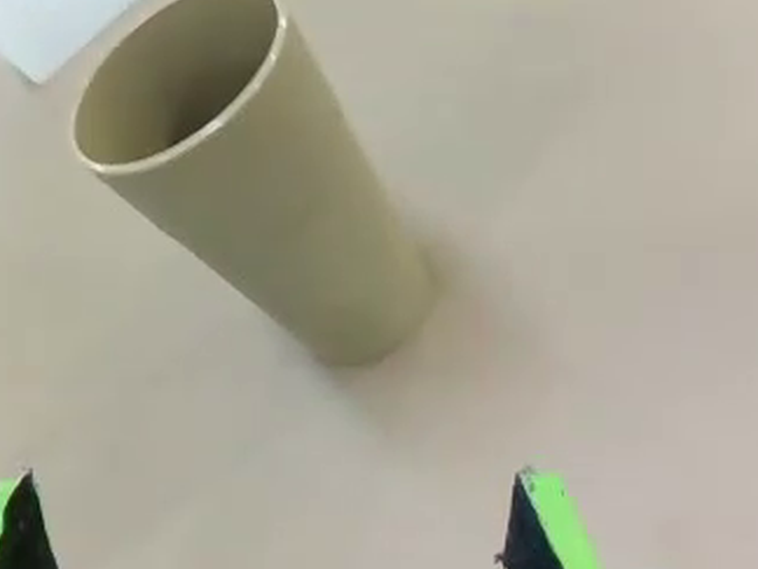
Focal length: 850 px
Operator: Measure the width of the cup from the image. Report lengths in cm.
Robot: Looks like 7.1 cm.
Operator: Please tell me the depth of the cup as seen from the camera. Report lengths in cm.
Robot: About 25.9 cm from the camera.
